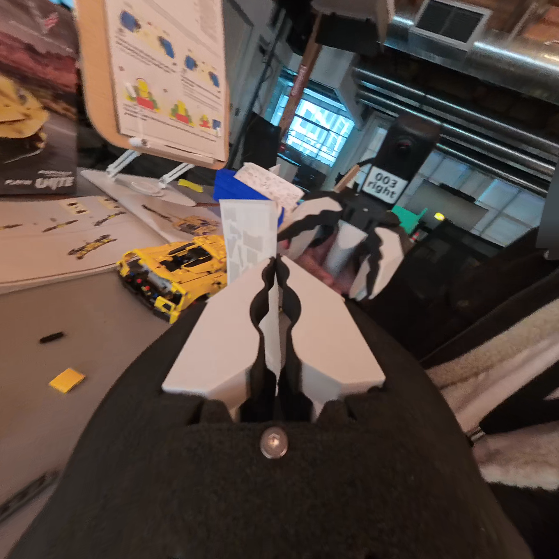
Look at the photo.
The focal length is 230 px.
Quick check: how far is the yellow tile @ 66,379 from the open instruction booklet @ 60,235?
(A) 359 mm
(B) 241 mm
(B)

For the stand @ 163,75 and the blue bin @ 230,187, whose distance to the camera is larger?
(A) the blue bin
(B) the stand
(A)

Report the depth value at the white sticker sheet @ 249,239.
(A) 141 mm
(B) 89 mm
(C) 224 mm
(A)

